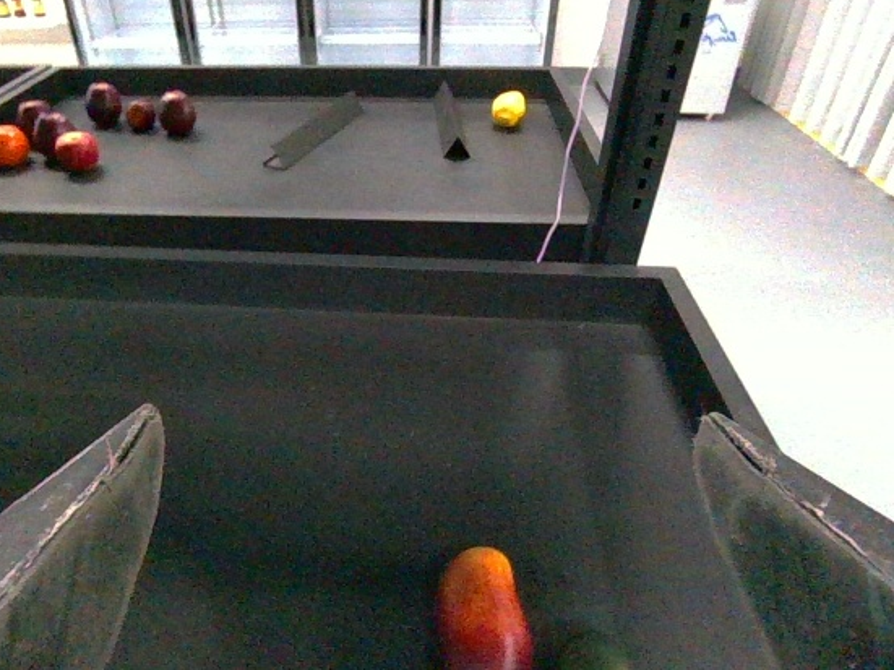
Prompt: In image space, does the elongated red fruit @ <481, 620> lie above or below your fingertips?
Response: below

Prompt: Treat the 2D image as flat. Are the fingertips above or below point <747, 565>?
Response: above

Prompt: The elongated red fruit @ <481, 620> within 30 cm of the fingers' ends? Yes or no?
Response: no

